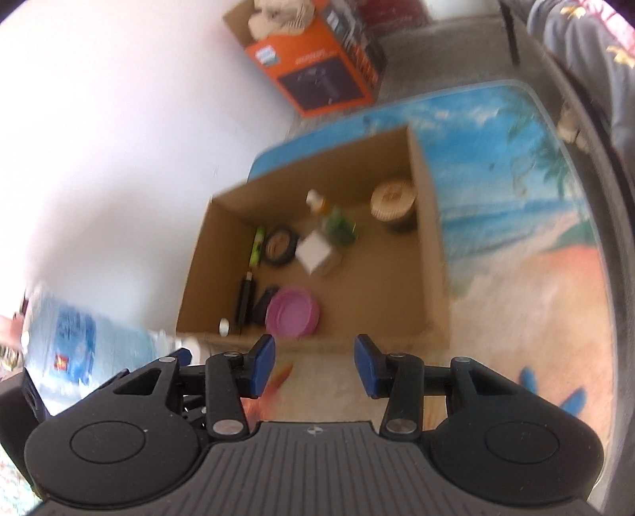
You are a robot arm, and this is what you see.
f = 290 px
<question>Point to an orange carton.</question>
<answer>x=318, y=76</answer>
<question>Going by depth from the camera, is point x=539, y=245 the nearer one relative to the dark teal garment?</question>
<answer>This photo doesn't show any dark teal garment.</answer>
